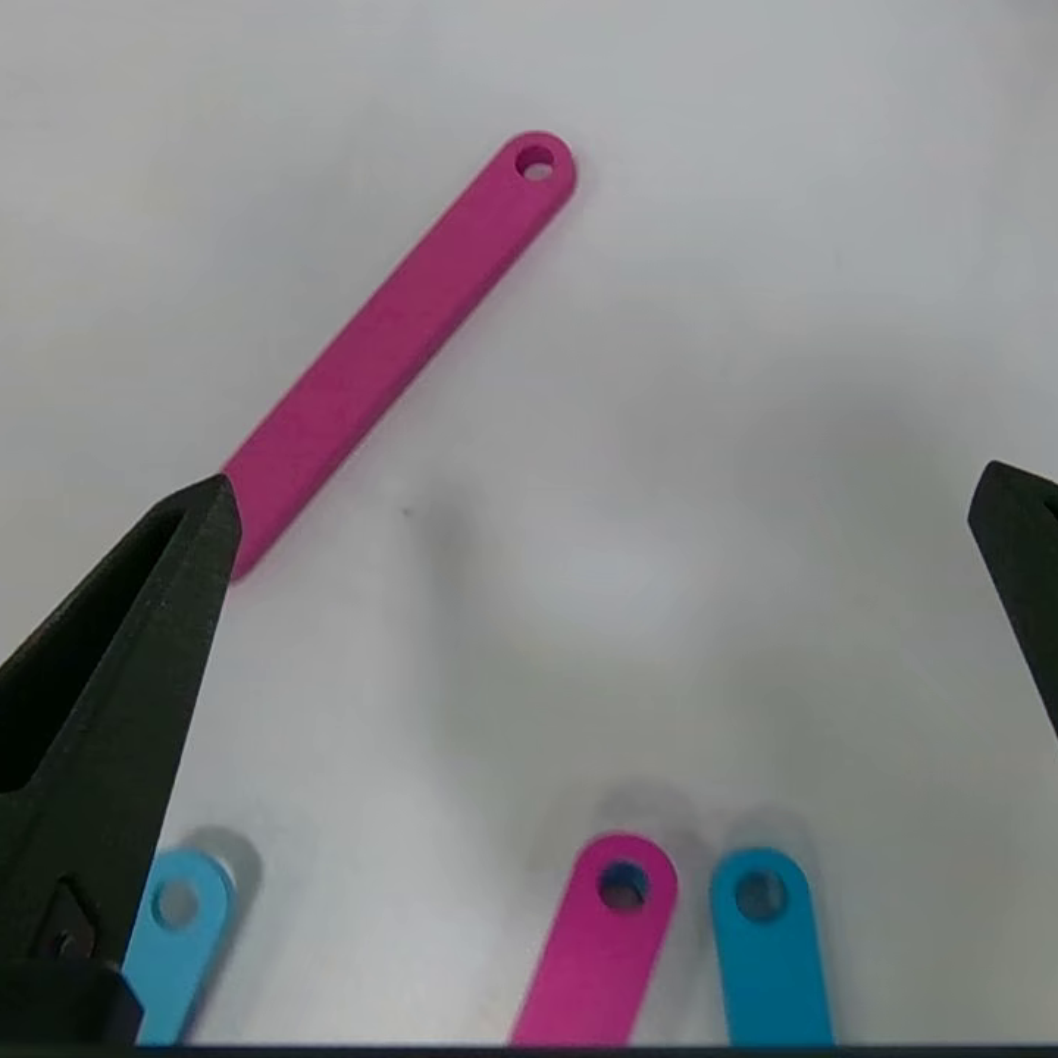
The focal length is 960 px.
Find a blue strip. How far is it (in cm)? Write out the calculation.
Pixel: (776, 1004)
Edges: (719, 957), (818, 942)
Apparent span = √((818 − 719)² + (957 − 942)²) = 100 px
Physical span ≈ 1.8 cm
Depth = focal length × physical span / apparent span = 960 × 1.8 / 100 = 17.3 cm
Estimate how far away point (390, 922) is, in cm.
18.5
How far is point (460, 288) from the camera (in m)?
0.21
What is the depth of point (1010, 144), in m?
0.21
